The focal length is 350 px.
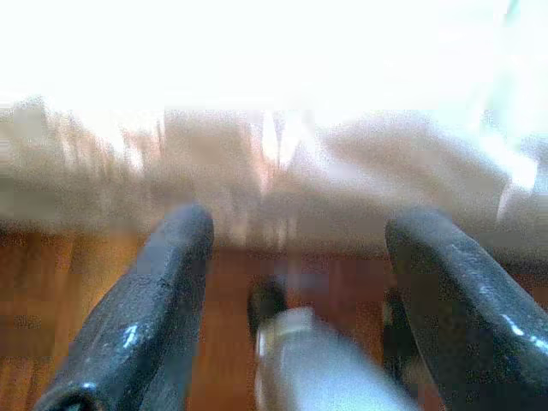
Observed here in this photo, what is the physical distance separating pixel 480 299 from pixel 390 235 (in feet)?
0.141

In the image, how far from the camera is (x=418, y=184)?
258mm

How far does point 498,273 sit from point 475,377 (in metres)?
0.020

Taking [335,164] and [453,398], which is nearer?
[453,398]

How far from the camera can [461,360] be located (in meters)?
0.067

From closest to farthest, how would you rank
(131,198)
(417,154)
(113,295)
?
(113,295) < (417,154) < (131,198)

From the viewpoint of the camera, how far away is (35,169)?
27.7cm

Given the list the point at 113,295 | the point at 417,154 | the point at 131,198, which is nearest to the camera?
the point at 113,295

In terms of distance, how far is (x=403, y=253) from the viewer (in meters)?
0.092

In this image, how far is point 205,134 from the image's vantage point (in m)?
0.255

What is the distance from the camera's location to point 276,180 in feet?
0.876

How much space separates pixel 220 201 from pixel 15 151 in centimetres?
16.2

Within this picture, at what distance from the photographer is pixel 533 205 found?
25.8 cm

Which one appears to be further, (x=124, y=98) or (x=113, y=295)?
(x=124, y=98)

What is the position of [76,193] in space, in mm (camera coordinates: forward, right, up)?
(312, -179, 11)

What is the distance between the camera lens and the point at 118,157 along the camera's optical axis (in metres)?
0.266

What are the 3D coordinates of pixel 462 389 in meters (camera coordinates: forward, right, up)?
(0.067, 0.037, -0.036)

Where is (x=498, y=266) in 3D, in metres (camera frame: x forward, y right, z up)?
(0.068, 0.044, -0.012)

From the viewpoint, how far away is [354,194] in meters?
0.266

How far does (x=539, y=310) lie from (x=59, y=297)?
75.2 cm

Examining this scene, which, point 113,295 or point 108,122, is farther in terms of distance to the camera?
point 108,122

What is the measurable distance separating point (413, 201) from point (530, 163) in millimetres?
87

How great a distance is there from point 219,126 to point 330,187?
0.095 meters
